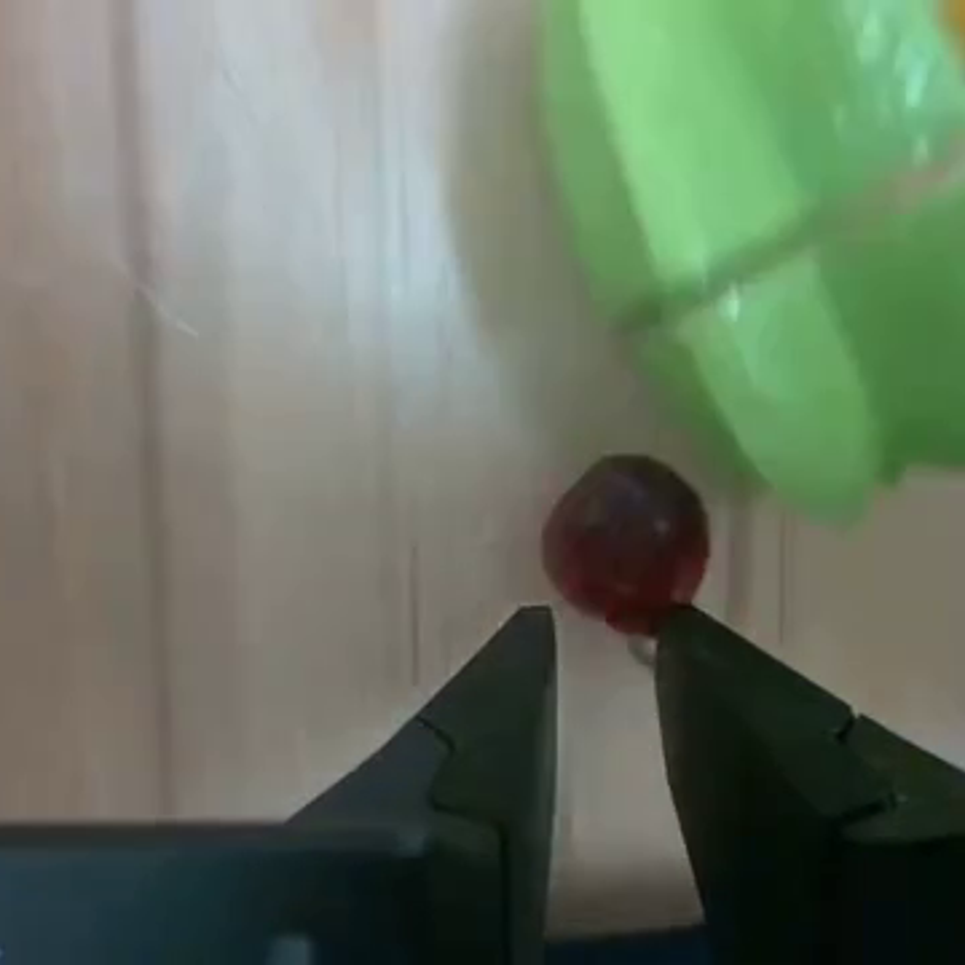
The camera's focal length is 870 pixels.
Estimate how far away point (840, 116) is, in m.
0.08
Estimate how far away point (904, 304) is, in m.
0.09
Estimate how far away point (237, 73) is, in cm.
9.6
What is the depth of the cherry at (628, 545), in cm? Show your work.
Real span ≈ 2.2 cm
Edges: (570, 605), (689, 485)
Apparent span = √((689 − 570)² + (605 − 485)²) = 169 px
Distance = focal length × real span / apparent span = 870 × 2.2 / 169 = 11.3 cm
